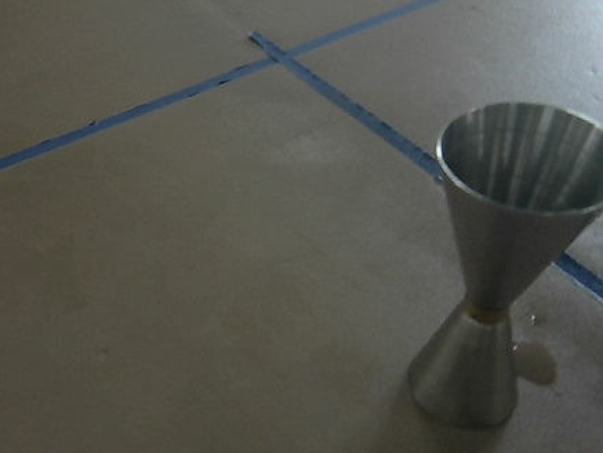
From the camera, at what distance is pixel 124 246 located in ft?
1.02

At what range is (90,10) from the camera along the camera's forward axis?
19.44 inches

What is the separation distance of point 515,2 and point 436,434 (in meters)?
0.35

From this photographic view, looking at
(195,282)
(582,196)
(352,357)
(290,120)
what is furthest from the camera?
(290,120)

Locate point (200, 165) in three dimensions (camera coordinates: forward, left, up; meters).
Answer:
(0.357, 0.056, 0.034)

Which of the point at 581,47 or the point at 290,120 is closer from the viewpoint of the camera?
the point at 290,120

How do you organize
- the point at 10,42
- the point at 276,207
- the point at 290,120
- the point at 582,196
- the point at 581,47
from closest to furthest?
the point at 582,196, the point at 276,207, the point at 290,120, the point at 581,47, the point at 10,42

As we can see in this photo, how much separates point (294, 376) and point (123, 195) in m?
0.14

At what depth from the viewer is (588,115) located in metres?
0.38

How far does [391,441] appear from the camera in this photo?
0.781 feet

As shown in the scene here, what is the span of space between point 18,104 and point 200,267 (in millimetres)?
196

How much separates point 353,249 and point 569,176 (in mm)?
133

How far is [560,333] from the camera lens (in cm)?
27.2

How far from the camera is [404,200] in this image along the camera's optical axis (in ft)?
1.09

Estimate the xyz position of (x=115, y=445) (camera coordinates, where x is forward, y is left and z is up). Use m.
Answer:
(0.238, 0.071, -0.084)

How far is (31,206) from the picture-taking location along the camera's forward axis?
1.098ft

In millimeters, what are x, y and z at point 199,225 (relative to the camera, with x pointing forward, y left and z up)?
(322, 52, 0)

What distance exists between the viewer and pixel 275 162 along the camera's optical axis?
35.6cm

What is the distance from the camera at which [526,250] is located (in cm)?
17.9

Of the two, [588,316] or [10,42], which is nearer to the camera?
[588,316]

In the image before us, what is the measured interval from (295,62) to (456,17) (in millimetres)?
124

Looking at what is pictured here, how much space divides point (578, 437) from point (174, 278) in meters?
0.18
